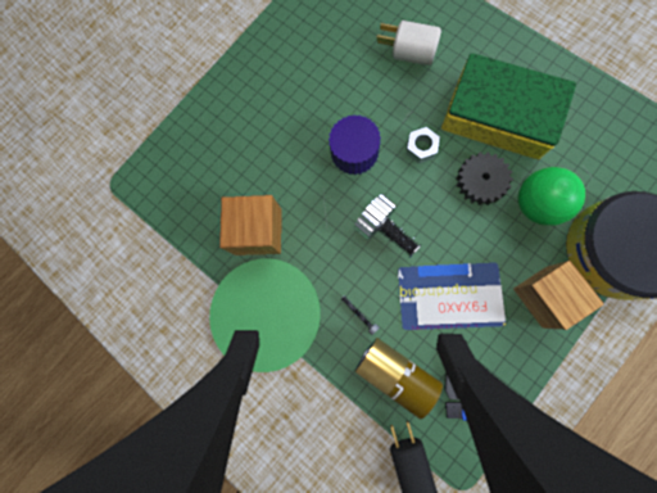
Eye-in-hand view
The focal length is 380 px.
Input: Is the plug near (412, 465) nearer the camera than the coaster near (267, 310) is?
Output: Yes.
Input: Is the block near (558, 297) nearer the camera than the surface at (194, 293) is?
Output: Yes.
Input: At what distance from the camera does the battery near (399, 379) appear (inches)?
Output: 11.2 inches.
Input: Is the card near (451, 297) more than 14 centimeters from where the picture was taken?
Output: Yes.
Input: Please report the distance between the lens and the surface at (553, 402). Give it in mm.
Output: 305 millimeters.
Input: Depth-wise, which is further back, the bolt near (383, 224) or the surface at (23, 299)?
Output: The surface at (23, 299).
